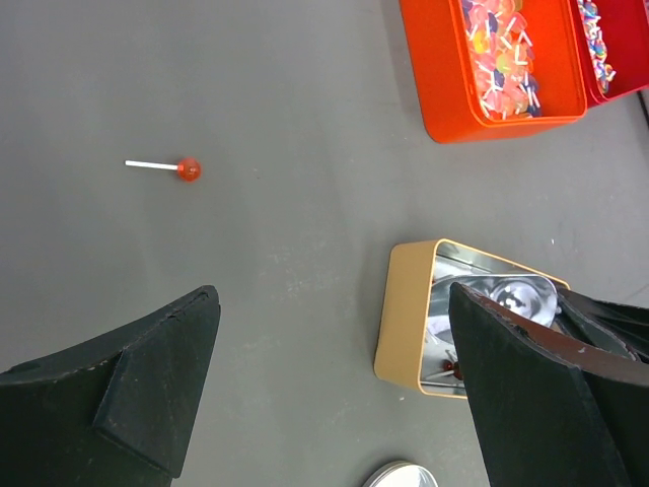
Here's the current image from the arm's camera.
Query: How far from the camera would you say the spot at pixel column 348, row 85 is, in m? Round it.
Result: 0.33
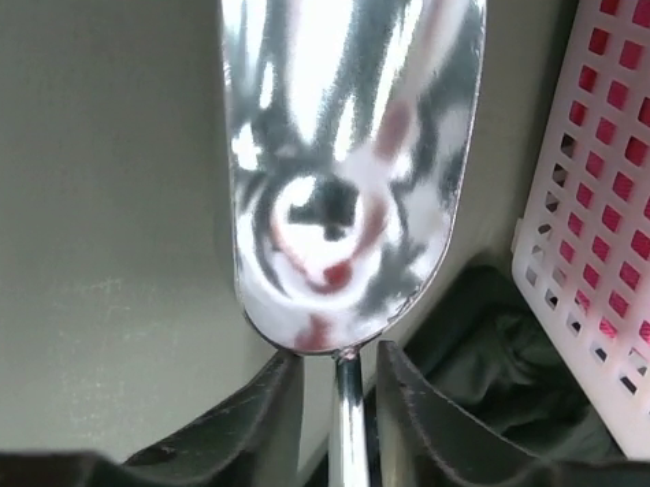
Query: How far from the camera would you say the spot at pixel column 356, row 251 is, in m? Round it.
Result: 0.13
